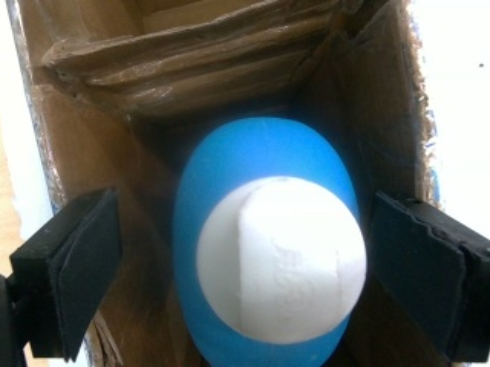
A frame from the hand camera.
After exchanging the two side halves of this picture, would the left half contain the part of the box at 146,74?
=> no
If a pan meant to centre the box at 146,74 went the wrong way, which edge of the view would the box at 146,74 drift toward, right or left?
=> left
